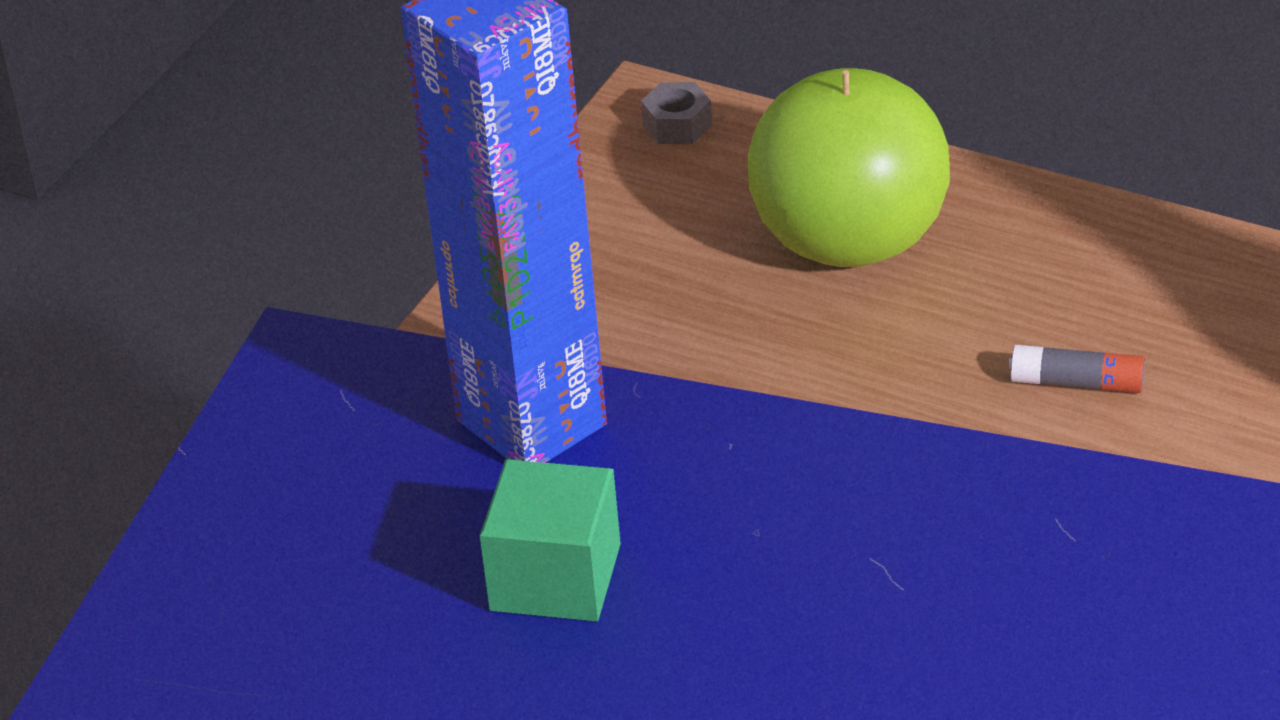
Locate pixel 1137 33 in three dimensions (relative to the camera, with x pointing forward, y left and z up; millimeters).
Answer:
(2650, -387, 254)

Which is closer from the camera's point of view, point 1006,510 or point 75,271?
point 1006,510

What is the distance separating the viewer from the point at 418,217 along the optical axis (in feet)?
8.323

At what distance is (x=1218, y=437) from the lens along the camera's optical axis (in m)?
1.284

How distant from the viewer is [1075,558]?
1239 millimetres

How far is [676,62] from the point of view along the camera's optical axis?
2661 mm

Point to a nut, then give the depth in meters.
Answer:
[676, 113], 1.435 meters

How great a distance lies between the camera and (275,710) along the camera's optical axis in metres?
1.208

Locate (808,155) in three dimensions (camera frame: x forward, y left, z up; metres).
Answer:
(1.326, -0.066, 0.080)

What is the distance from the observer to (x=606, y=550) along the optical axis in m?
1.234

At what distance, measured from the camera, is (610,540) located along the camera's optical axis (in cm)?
123.9

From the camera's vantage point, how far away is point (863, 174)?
1.322 meters

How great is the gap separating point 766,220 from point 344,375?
178 mm

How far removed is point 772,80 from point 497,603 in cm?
144.3

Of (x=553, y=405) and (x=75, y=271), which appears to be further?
(x=75, y=271)

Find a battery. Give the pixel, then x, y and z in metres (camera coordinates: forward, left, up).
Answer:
[1077, 368], at (1.300, -0.167, -0.003)

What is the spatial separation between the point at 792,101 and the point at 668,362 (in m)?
0.114

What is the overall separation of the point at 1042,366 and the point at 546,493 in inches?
8.20

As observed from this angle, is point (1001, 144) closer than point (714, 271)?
No
